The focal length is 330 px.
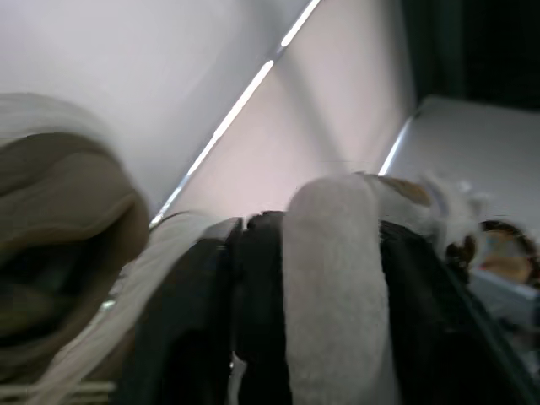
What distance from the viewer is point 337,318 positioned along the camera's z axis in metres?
0.058

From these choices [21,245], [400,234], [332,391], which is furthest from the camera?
[21,245]

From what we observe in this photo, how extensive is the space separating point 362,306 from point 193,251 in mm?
36

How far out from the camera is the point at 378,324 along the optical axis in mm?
59

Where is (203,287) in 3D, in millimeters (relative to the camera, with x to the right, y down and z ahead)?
(-12, 16, 61)

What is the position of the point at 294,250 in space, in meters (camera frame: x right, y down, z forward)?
(0.004, 0.009, 0.064)

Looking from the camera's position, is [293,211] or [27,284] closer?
[293,211]

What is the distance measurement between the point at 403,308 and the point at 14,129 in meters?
0.183

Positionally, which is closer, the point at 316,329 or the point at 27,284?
the point at 316,329

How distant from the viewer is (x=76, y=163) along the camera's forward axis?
14.9 cm

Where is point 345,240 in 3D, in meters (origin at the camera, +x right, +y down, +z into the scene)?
(0.014, 0.007, 0.062)

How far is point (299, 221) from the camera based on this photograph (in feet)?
0.214

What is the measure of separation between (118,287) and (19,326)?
0.149 ft

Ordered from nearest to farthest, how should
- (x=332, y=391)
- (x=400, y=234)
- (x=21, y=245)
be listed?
(x=332, y=391) < (x=400, y=234) < (x=21, y=245)

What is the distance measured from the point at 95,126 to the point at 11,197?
0.063 m

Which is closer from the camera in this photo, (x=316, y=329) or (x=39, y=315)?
(x=316, y=329)

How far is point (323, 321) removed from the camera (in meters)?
0.058

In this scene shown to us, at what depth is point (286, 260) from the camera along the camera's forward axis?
0.065 m

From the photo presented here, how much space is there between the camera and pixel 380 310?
6.1 centimetres

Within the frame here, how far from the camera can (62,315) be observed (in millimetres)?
162

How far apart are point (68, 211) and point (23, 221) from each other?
0.017 meters

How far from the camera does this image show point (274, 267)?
0.071 m

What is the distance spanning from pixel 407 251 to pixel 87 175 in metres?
0.138
